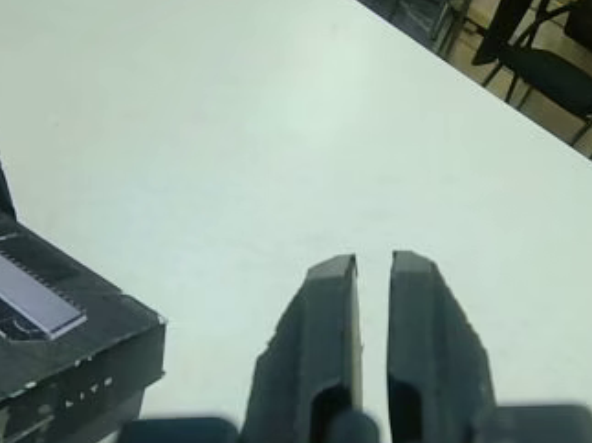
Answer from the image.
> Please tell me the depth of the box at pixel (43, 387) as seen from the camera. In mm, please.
151mm
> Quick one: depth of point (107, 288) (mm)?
186mm
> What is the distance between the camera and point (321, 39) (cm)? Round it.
56cm
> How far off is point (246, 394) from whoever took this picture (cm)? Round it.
21cm
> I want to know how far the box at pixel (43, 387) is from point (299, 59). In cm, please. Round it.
41cm
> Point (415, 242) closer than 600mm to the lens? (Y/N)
Y
